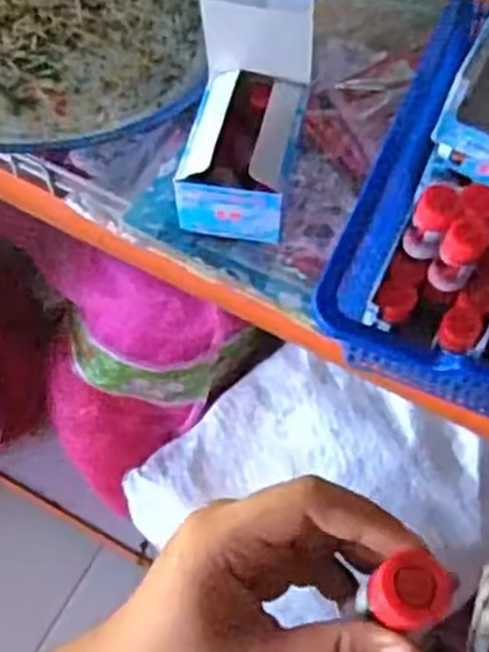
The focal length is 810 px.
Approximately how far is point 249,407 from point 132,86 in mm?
460

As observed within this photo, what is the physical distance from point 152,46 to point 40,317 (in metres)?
0.714

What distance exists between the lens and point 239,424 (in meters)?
1.017

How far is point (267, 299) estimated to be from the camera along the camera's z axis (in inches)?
22.66

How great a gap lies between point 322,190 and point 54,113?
0.744ft

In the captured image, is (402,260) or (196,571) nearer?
(196,571)

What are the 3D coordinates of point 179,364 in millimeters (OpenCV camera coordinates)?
(-83, 50, 1021)

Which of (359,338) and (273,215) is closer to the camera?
(359,338)

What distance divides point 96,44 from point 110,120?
85mm

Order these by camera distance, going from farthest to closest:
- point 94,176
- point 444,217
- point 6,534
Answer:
1. point 6,534
2. point 94,176
3. point 444,217

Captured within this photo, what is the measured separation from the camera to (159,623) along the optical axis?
28.1 centimetres

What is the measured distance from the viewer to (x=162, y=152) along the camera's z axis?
0.639m

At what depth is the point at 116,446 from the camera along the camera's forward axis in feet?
3.653

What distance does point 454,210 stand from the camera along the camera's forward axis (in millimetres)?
496

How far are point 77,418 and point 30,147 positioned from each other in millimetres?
531

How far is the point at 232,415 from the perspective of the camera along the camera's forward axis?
1.029m

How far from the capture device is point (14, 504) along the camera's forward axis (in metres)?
1.406

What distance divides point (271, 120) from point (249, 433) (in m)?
0.513

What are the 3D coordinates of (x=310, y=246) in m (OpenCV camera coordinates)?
(0.048, -0.057, 0.593)

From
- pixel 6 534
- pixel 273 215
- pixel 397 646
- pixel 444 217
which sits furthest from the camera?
pixel 6 534

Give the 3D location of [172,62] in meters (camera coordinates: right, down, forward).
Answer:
(-0.062, -0.226, 0.708)

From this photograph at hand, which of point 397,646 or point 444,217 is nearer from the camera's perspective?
point 397,646

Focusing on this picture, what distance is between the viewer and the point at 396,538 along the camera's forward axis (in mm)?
271
